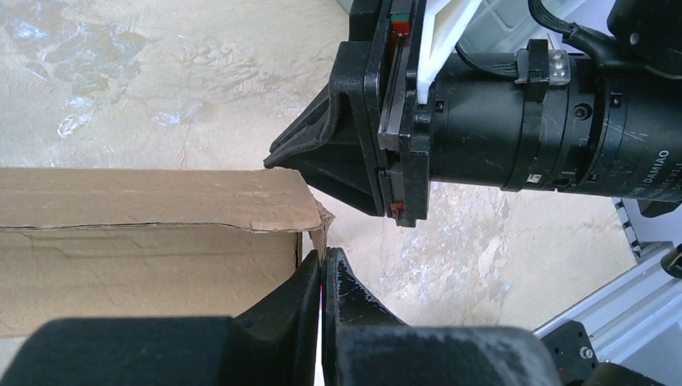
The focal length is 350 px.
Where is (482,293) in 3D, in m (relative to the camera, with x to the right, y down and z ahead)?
(0.156, 0.111, 0.394)

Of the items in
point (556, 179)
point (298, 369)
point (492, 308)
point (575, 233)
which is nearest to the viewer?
point (298, 369)

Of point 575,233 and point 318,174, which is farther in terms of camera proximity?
point 575,233

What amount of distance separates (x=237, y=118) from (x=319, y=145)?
211 millimetres

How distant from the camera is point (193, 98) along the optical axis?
0.329 meters

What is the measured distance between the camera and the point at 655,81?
0.116m

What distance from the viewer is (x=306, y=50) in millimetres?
367

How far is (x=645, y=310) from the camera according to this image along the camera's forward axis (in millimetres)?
456

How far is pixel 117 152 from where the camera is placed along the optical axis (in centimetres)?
30.6

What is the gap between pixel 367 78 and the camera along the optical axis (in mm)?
108

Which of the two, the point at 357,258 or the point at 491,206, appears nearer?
the point at 357,258

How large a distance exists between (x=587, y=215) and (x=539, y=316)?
152 mm

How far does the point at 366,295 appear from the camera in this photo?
0.096m

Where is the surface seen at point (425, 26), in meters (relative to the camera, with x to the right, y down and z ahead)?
(0.026, -0.056, 0.113)

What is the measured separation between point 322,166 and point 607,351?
46.8 centimetres

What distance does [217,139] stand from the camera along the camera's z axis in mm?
331

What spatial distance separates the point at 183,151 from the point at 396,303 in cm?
26.0

